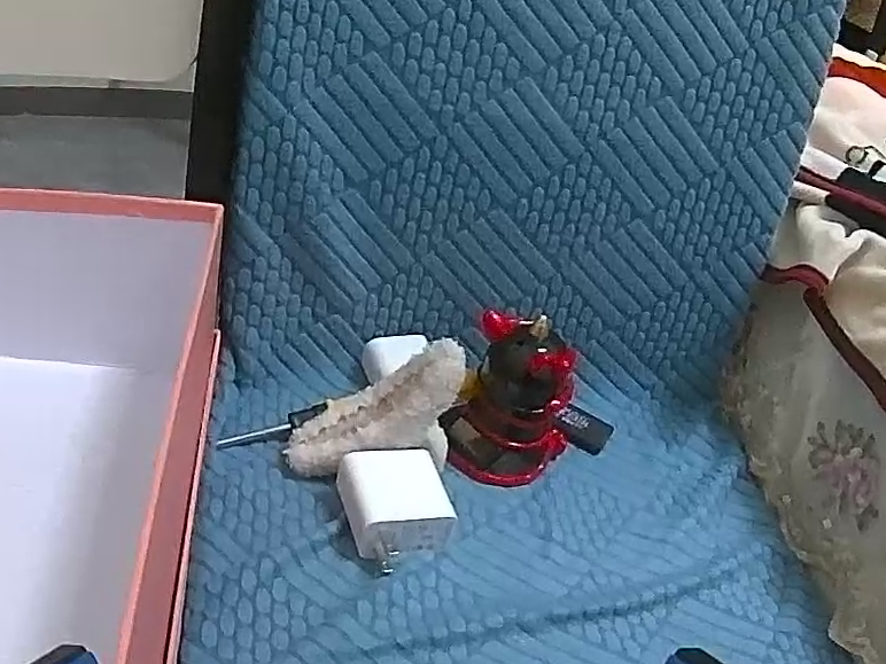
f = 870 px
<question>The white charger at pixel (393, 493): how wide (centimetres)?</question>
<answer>It measures about 5.4 cm.</answer>
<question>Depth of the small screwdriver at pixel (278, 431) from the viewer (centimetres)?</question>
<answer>Approximately 49.8 cm.</answer>
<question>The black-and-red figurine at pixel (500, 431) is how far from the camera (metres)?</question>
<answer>That's 0.500 m.</answer>
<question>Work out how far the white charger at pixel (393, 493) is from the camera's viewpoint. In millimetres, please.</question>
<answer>About 441 mm.</answer>
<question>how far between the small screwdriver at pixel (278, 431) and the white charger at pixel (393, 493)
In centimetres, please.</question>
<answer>approx 9.3 cm</answer>
